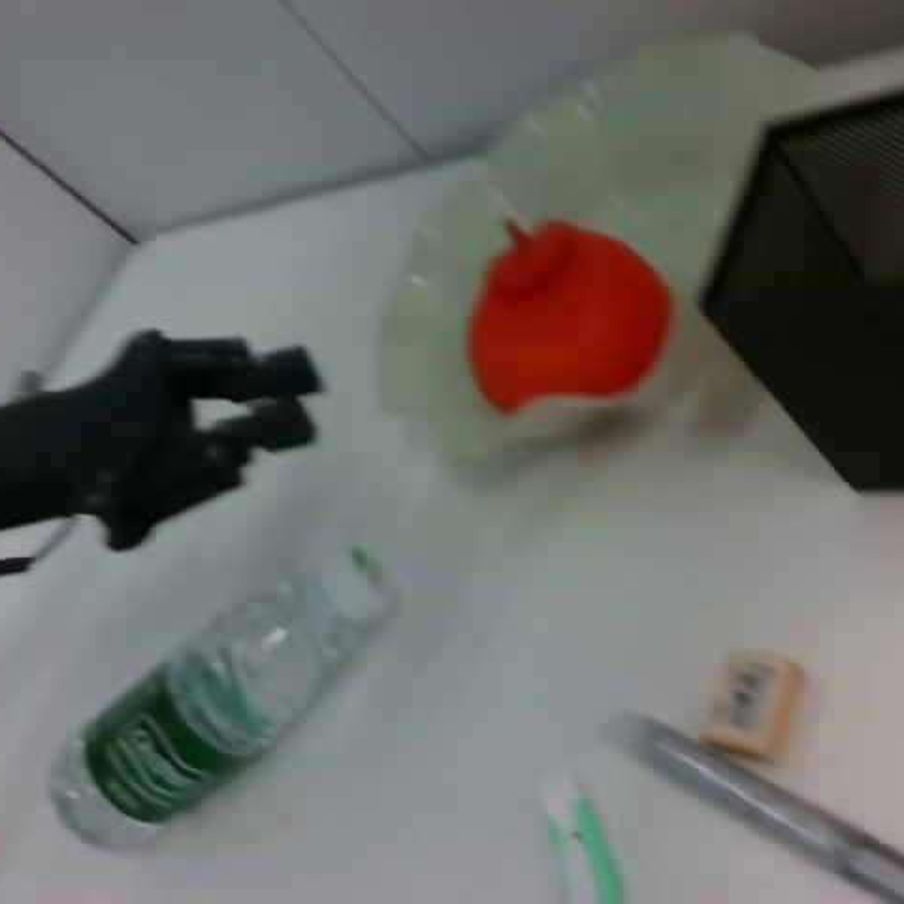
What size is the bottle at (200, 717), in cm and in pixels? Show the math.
Physical span ≈ 18.0 cm
Endpoints: (70, 828), (378, 567)
Span in the image = sqrt((378 - 70)^2 + (828 - 567)^2) = 404 px
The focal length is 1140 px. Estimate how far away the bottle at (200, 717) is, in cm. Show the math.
Distance from the camera = focal length * physical span / span in the image = 1140 * 18.0 / 404 = 50.8 cm
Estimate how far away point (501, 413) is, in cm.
49.8
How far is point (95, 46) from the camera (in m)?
0.796
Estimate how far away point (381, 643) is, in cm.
50.7
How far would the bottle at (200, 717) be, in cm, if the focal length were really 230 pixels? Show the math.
Distance from the camera = focal length * physical span / span in the image = 230 * 18.0 / 404 = 10.2 cm
